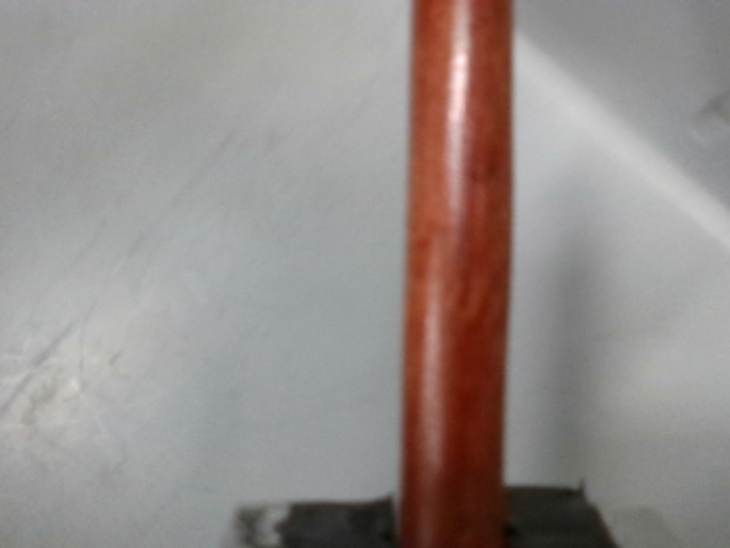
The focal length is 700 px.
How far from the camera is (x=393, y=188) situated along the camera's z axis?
0.151 m

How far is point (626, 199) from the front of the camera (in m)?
0.154

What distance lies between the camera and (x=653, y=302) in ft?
0.492

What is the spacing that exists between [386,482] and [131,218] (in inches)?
2.96

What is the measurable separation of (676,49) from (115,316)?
0.398 ft

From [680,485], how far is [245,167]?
0.111 metres

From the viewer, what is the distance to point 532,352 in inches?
5.73

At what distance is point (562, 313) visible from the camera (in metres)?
0.148

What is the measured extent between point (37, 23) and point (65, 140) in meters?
0.028

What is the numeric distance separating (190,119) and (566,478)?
4.26 inches

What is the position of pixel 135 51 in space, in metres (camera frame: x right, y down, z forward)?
(-0.053, -0.048, 0.154)

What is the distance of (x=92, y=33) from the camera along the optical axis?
154mm

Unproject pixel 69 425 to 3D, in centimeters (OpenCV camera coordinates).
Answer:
(-5.9, 3.0, 13.6)

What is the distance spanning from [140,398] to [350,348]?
42 millimetres

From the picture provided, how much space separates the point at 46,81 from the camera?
0.495 feet

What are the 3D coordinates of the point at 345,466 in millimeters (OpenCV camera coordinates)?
(-6, 38, 138)

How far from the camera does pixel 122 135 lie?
5.88 inches

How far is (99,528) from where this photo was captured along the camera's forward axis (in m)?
0.132
